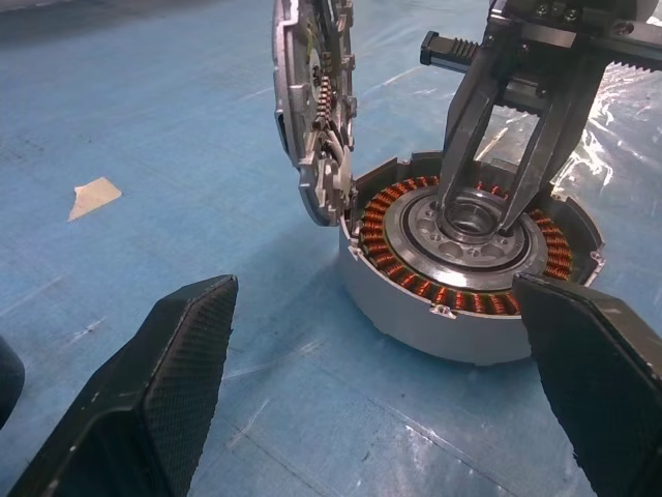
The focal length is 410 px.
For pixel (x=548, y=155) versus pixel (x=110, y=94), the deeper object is pixel (x=110, y=94).
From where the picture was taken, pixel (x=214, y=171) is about 231 mm away.
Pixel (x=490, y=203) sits 161 mm from the camera.
